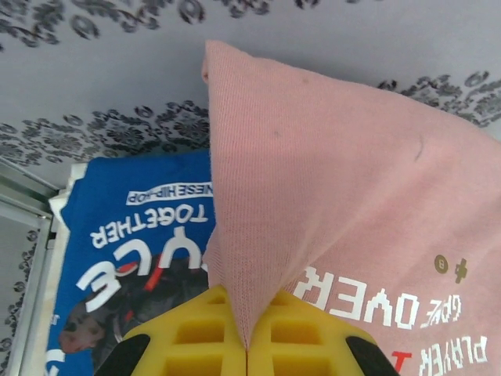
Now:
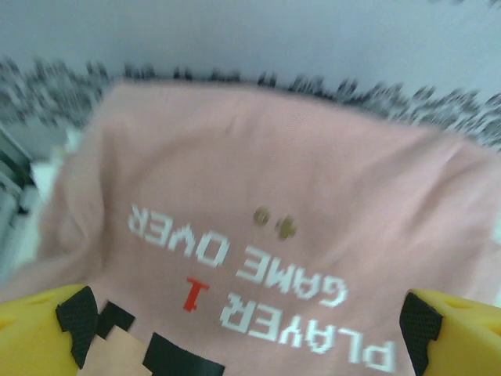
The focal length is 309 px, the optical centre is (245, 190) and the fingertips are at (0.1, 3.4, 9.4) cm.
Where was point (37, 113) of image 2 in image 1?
[43, 155]
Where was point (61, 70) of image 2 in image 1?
[45, 123]
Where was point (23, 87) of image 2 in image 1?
[23, 139]
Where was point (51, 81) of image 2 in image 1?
[42, 133]
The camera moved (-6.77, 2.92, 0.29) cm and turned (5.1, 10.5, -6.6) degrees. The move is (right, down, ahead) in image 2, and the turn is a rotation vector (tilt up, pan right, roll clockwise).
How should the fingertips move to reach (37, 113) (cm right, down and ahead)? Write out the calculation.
In image 1: (43, 155)
Lens distortion: small
Corrected for the turn = (43, 155) rotated by (-5.1, -10.5, 6.6) degrees = (-42, 150)
Disparity in x = -42 - 37 = -79 px
Pixels from centre = -42 - 245 = -287 px
Depth = (focal length * move right - pixels from centre * move ahead) / disparity = (309 * (-6.77) - (-287) * 0.29) / (-79) = (-2091.93 - (-83.23)) / (-79) = -2008.7 / (-79) = 25.4 cm
Right of the camera ~ -17.3 cm
Down from the camera ~ -6.4 cm
From the fingertips = (right, down, depth) - fingertips = (-17.3, -6.4, 25.4) - (0.1, 3.4, 9.4) = (-17.4, -9.8, 16.0) cm
If I closed now, would that point be between the fingertips? no
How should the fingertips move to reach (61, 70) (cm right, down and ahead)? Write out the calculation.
In image 1: (45, 123)
Lens distortion: small
Corrected for the turn = (45, 123) rotated by (-5.1, -10.5, 6.6) degrees = (-32, 115)
Disparity in x = -32 - 61 = -93 px
Pixels from centre = -32 - 245 = -277 px
Depth = (focal length * move right - pixels from centre * move ahead) / disparity = (309 * (-6.77) - (-277) * 0.29) / (-93) = (-2091.93 - (-80.33)) / (-93) = -2011.6 / (-93) = 21.6 cm
Right of the camera ~ -13.0 cm
Down from the camera ~ -8.5 cm
From the fingertips = (right, down, depth) - fingertips = (-13.0, -8.5, 21.6) - (0.1, 3.4, 9.4) = (-13.1, -11.9, 12.2) cm
If I closed now, would that point be between the fingertips? no
